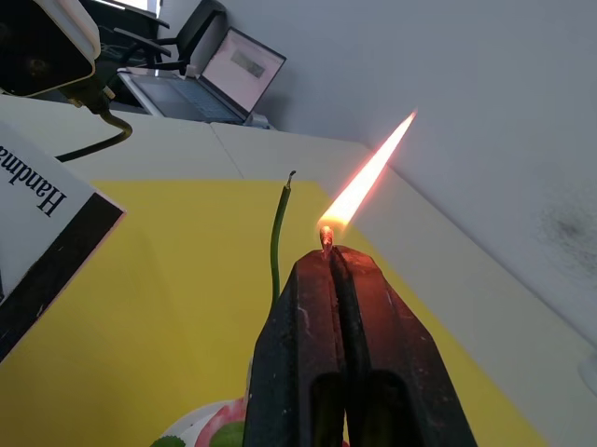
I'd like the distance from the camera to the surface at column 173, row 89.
45 in or so.
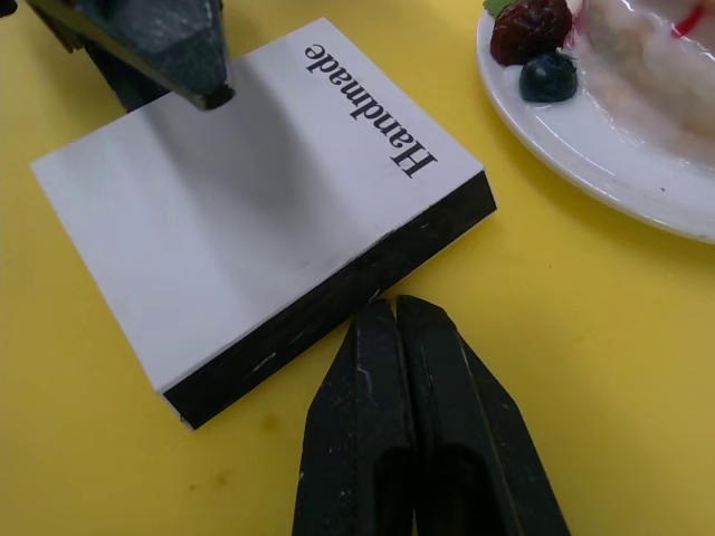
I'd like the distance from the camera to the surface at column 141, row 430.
3 in or so.
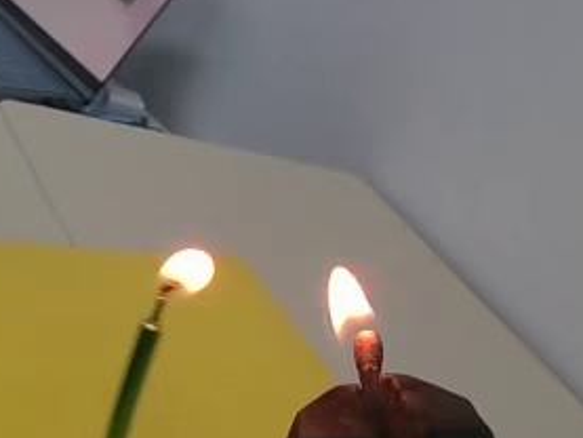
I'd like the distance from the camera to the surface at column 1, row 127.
23 in or so.
